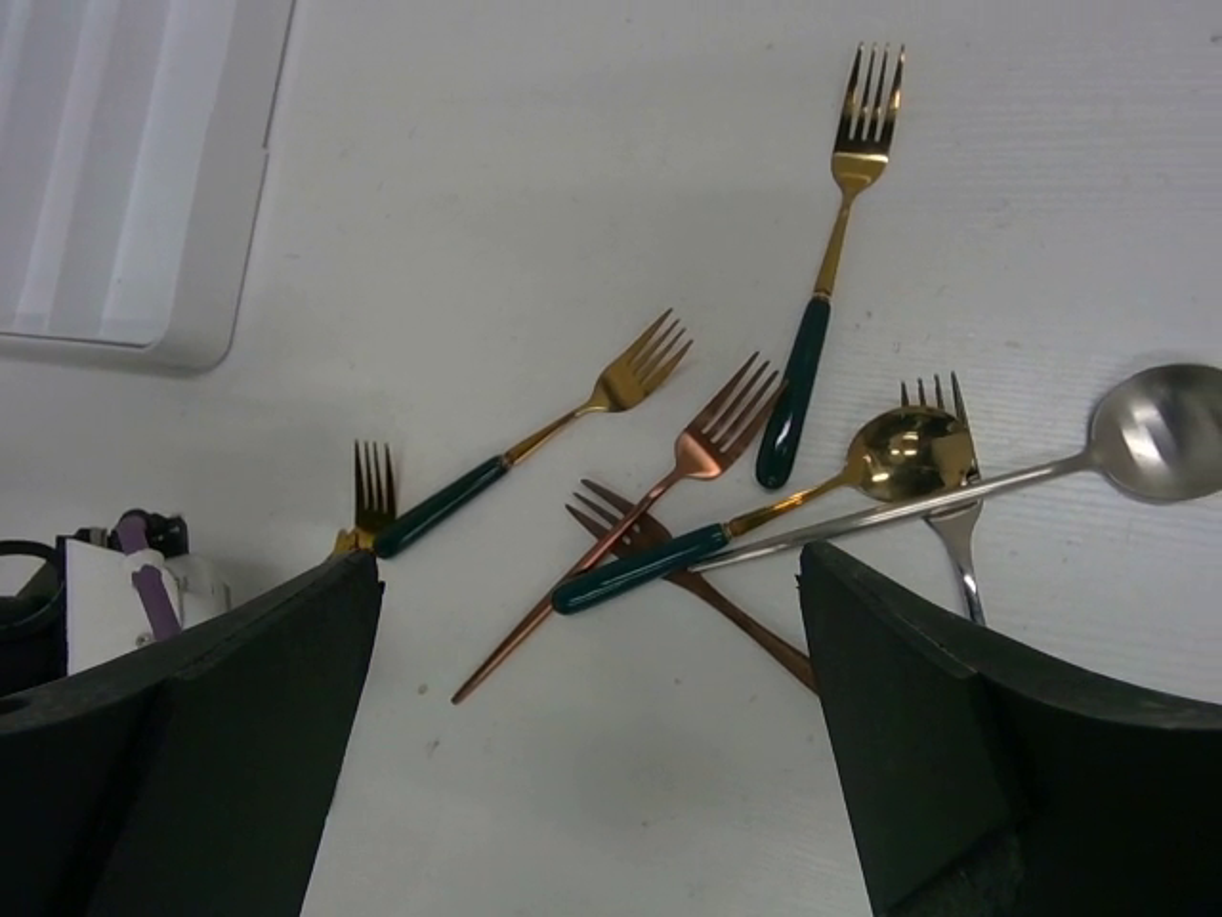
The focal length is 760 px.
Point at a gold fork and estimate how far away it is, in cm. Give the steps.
Pixel: (652, 358)
Opposite edges: (398, 553), (684, 333)
Size in the image = √((684 − 398)² + (553 − 333)²) = 361 px
True size ≈ 17.8 cm
Depth = focal length × true size / size in the image = 760 × 17.8 / 361 = 37.5 cm
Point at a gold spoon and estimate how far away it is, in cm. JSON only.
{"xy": [905, 453], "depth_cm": 28.2}
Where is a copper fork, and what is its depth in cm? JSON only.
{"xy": [646, 533], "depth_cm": 33.7}
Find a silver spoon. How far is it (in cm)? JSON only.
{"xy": [1156, 428], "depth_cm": 26.5}
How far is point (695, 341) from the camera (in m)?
0.343
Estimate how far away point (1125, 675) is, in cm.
27.4
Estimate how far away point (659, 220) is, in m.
0.356
